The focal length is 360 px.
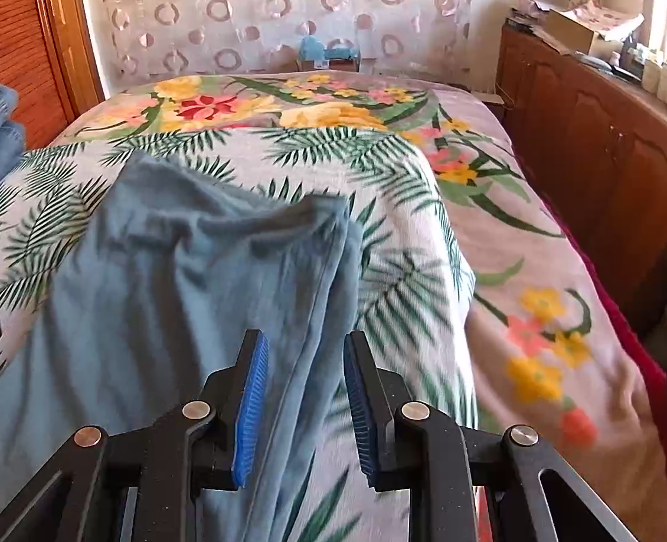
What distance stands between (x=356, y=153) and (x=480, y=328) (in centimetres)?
32.4

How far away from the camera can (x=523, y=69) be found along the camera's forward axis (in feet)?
4.61

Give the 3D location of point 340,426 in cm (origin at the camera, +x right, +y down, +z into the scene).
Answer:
(0.4, 6.7, 14.8)

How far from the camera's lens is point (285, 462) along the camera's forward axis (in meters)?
0.13

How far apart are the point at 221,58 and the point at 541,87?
1.68 m

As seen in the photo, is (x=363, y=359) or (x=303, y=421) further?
(x=303, y=421)

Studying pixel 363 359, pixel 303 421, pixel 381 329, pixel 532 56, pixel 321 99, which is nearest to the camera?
pixel 363 359

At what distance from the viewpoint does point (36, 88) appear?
2.733 ft

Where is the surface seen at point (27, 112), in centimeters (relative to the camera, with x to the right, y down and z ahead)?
(-103.4, -53.0, 82.5)

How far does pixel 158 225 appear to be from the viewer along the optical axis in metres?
0.23

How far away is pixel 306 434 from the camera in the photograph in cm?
14.3

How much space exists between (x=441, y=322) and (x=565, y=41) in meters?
1.62

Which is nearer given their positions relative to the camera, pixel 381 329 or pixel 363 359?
pixel 363 359

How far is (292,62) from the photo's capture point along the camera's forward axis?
1767mm

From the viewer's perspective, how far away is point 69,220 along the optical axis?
24.5cm

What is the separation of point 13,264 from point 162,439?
0.873ft

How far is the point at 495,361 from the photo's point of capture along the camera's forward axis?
0.45 m

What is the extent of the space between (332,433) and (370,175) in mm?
199

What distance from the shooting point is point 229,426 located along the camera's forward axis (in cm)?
7.3

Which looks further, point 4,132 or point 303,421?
point 4,132

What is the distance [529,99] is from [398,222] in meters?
1.65

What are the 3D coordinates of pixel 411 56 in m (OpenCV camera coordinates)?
(0.435, -1.127, 1.676)

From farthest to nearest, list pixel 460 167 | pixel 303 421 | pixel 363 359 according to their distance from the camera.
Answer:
pixel 460 167, pixel 303 421, pixel 363 359
